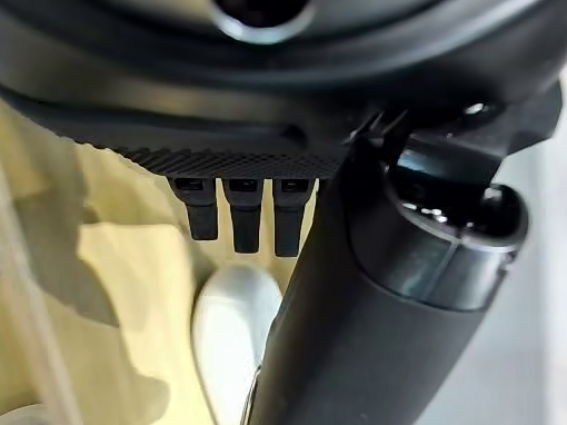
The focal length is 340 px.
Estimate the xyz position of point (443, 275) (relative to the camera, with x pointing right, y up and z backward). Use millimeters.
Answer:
(25, -10, -52)

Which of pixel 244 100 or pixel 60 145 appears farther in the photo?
pixel 60 145

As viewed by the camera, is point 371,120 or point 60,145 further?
point 60,145

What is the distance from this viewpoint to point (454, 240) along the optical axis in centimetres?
5.0

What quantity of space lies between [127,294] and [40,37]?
0.456 ft

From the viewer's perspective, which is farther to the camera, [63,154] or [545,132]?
[63,154]

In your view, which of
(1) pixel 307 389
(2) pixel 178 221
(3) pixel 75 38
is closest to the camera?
(3) pixel 75 38

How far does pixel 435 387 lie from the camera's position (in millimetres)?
68

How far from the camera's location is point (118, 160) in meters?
0.161

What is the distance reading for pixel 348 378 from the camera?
65mm

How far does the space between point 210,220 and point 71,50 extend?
9.6 centimetres

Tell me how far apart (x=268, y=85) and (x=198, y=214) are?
0.309 feet

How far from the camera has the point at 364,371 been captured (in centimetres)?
6.3

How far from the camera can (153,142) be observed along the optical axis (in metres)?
0.065

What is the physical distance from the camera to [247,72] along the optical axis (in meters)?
0.049

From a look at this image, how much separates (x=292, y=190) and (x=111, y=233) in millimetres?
92

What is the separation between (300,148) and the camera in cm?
6.6

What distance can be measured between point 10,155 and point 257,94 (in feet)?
0.410

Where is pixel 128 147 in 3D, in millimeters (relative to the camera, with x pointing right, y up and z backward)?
(-31, 13, -67)

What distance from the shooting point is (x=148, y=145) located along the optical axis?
66 millimetres

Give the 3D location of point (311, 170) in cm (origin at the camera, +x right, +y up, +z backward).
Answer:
(0.7, 1.0, -8.2)

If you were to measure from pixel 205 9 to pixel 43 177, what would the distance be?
0.125 m

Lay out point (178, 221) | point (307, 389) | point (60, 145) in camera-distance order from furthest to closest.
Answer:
point (178, 221), point (60, 145), point (307, 389)
